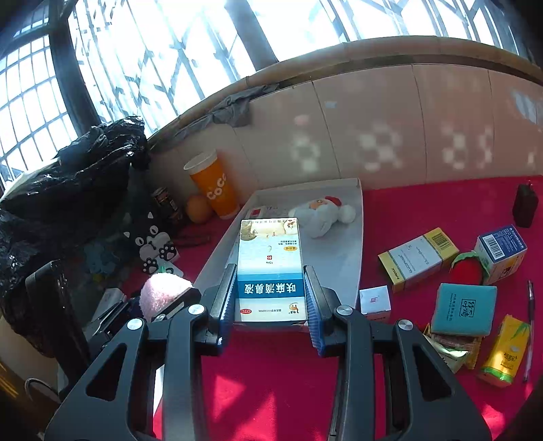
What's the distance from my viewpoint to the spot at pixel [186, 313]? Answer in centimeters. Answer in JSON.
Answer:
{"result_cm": 7.4}
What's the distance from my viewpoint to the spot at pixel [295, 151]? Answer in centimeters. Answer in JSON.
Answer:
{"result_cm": 42.5}
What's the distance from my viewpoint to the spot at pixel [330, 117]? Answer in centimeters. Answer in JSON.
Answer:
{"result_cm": 35.4}
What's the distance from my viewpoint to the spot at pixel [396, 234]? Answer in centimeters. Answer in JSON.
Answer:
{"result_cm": 29.7}
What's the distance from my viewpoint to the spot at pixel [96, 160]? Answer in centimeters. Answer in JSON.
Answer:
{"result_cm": 36.4}
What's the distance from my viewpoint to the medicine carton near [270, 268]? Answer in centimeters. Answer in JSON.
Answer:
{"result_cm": 11.1}
